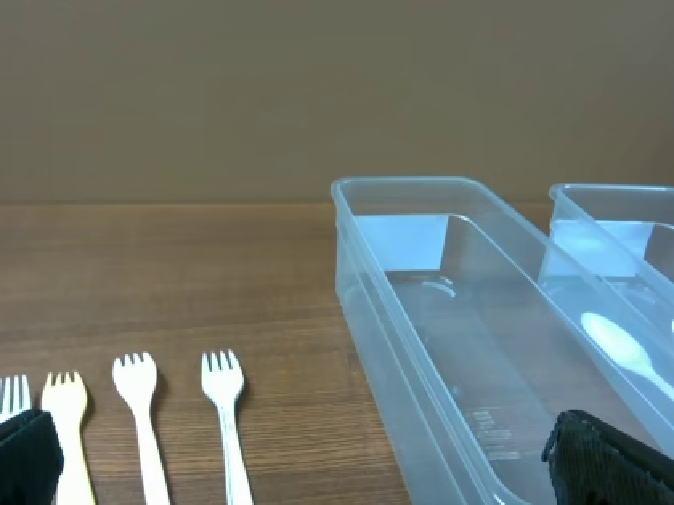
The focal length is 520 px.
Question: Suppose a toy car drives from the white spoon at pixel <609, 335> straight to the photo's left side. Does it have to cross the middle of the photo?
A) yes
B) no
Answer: A)

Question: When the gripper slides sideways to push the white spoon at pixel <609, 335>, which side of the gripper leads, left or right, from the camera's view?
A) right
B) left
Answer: A)

